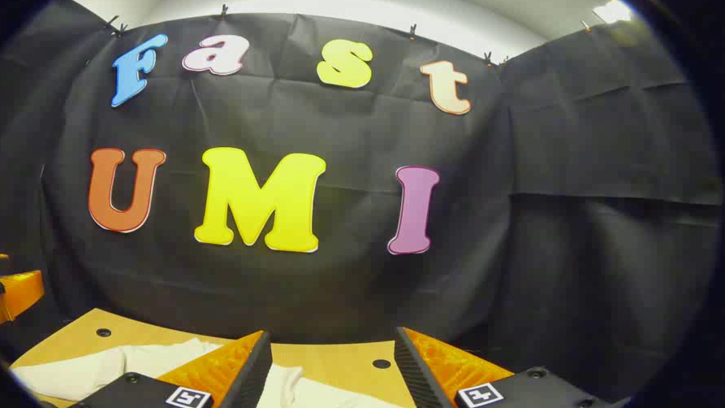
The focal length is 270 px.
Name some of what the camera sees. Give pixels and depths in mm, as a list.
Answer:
- tabletop (332,360): 693 mm

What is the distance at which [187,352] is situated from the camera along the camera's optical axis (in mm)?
495

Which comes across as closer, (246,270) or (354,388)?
(354,388)

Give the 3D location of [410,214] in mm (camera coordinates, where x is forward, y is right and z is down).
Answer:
(920, 171, 43)

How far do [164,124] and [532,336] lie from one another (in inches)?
63.03

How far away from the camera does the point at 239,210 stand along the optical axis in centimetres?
73.9

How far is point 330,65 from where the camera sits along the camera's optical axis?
0.859 metres

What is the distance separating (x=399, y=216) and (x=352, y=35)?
0.878m

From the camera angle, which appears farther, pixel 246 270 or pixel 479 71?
pixel 479 71

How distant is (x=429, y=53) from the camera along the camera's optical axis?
101.2 centimetres

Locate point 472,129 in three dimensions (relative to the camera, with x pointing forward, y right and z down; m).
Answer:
(1.029, 0.481, -0.365)

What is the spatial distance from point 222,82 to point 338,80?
0.414 metres

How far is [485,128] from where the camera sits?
3.456 ft

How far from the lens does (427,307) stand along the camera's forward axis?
934 mm

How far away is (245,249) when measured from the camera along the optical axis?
2.431ft

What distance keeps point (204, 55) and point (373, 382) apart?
134.2cm

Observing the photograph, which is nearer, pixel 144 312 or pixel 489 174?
pixel 144 312

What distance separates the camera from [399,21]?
102.2cm
